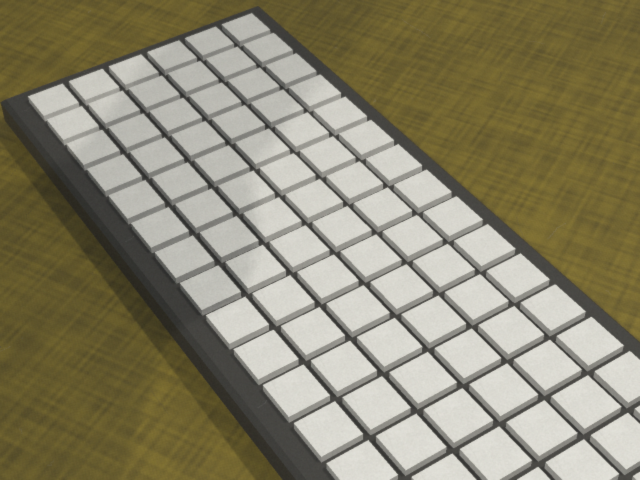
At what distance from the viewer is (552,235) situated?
49.0cm

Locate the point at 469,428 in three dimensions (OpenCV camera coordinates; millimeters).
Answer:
(48, 60, 399)

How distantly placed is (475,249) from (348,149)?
0.252 ft

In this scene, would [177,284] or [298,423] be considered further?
[177,284]

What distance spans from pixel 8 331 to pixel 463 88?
230mm

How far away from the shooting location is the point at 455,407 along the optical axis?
0.41 meters

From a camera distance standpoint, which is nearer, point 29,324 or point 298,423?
point 298,423

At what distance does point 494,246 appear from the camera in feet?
1.51

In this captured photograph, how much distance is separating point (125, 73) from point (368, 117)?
10.8 cm

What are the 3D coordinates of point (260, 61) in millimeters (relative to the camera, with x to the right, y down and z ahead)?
(-26, -78, 545)

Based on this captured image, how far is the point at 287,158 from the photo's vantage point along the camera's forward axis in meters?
0.50

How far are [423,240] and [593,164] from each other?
3.99 inches

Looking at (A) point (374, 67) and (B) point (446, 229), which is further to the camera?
(A) point (374, 67)

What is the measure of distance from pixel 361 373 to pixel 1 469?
0.12 meters

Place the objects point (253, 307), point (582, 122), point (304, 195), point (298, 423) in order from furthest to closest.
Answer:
point (582, 122) → point (304, 195) → point (253, 307) → point (298, 423)

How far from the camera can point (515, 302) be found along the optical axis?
17.42 inches

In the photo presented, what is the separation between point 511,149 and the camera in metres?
0.53

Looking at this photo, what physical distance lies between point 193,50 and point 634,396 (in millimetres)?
256

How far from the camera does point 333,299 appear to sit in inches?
17.51

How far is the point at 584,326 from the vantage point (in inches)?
16.93

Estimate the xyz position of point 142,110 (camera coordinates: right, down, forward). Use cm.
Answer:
(-7.5, -5.5, 52.5)

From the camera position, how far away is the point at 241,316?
43.5 cm

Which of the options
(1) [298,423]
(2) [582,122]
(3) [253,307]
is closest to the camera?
(1) [298,423]
